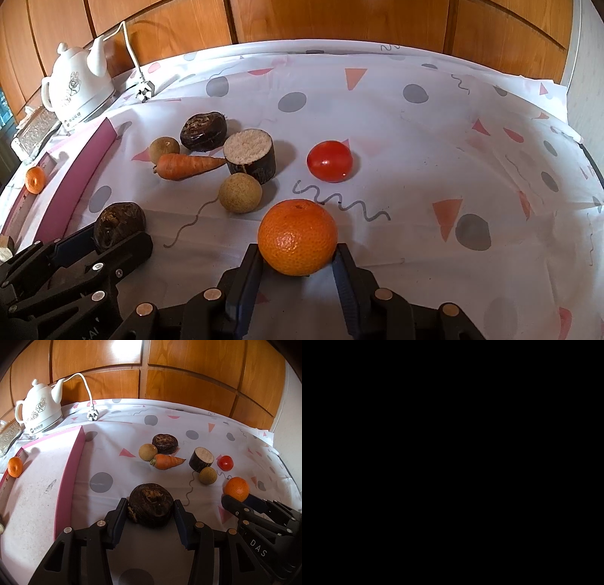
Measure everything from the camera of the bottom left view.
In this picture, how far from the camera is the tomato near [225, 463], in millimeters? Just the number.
171
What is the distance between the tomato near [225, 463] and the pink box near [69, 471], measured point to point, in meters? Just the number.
0.23
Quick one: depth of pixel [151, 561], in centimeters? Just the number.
8
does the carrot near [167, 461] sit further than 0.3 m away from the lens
nope
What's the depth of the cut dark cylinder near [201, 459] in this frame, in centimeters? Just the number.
15
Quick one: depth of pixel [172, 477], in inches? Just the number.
6
